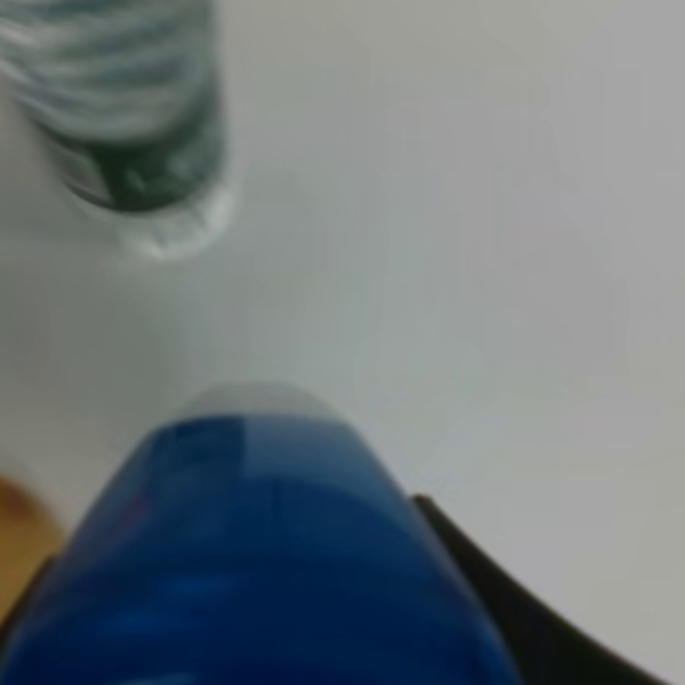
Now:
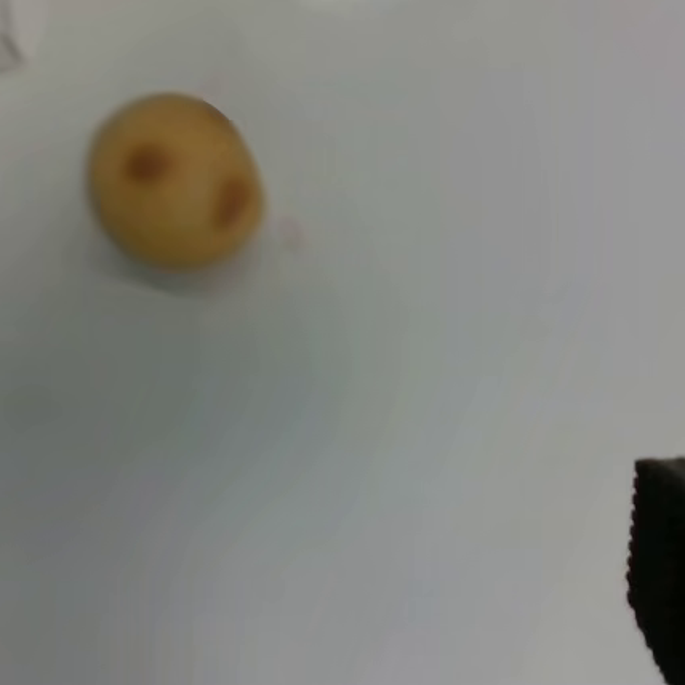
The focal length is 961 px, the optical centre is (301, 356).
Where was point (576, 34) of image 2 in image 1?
[438, 221]
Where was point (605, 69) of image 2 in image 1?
[478, 273]
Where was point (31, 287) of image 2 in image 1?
out of view
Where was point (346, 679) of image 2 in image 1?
out of view
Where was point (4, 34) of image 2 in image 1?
out of view
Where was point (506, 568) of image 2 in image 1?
out of view
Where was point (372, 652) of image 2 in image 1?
out of view
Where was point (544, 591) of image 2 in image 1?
out of view
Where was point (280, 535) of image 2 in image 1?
out of view
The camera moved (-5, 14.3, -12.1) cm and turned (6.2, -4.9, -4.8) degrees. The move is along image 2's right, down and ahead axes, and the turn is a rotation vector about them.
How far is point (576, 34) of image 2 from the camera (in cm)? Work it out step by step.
Match in image 1: (438, 221)
Lens distortion: small
Corrected for the turn = (438, 221) rotated by (-6.2, 4.9, 4.8) degrees = (528, 340)
Disparity in y = 340 - 34 = 306 px
Pixels from centre = 340 - 356 = -16 px
Depth = (focal length * move down - pixels from centre * move ahead) / disparity = (961 * 14.3 - (-16) * (-12.1)) / 306 = (13742.3 - 193.6) / 306 = 13548.7 / 306 = 44.3 cm
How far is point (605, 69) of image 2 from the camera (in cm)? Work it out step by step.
Match in image 1: (478, 273)
Lens distortion: small
Corrected for the turn = (478, 273) rotated by (-6.2, 4.9, 4.8) degrees = (566, 395)
Disparity in y = 395 - 69 = 326 px
Pixels from centre = 395 - 356 = 39 px
Depth = (focal length * move down - pixels from centre * move ahead) / disparity = (961 * 14.3 - 39 * (-12.1)) / 326 = (13742.3 - (-471.9)) / 326 = 14214.2 / 326 = 43.6 cm
